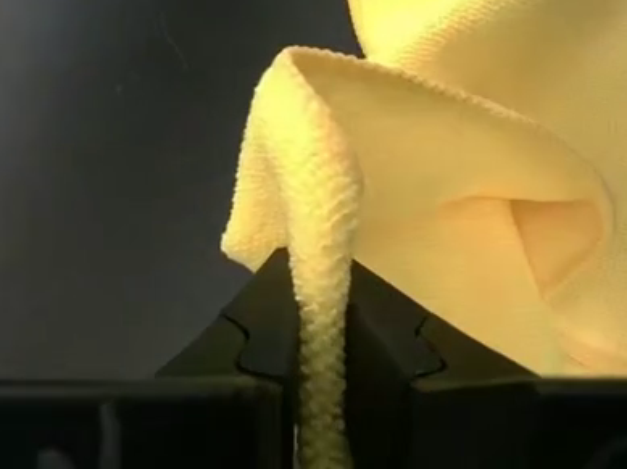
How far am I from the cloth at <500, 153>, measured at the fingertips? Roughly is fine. About 7 centimeters
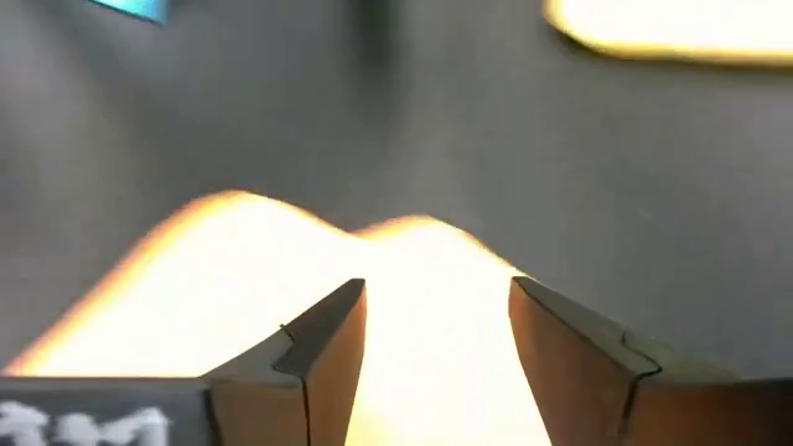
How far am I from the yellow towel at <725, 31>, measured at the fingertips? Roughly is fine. About 19 centimeters
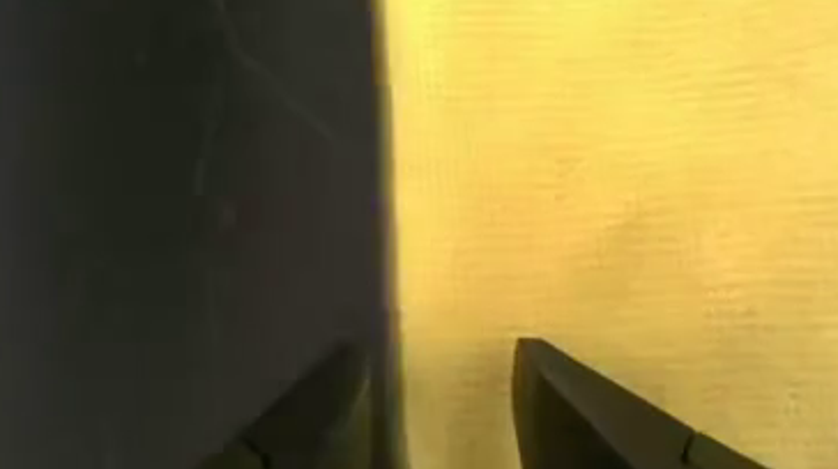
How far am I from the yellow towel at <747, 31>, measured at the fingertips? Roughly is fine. About 8 centimeters
